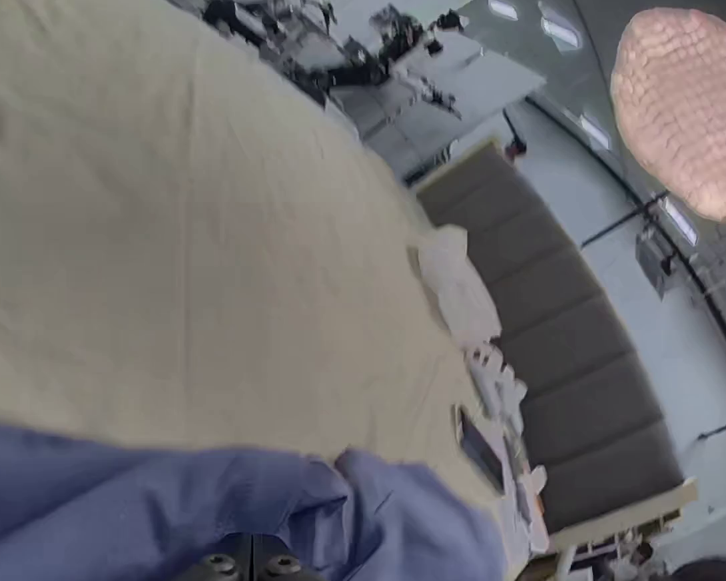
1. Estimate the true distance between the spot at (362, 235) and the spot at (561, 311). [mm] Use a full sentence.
Between the spot at (362, 235) and the spot at (561, 311), the distance is 640 mm.
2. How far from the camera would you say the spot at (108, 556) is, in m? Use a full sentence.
The spot at (108, 556) sits 0.082 m from the camera.
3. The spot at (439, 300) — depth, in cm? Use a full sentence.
The spot at (439, 300) lies at roughly 64.2 cm from the camera.
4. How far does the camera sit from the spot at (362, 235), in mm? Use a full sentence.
The z-distance from the camera to the spot at (362, 235) is 520 mm.
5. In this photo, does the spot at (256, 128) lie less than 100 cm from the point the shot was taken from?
yes
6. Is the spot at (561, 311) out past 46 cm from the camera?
yes
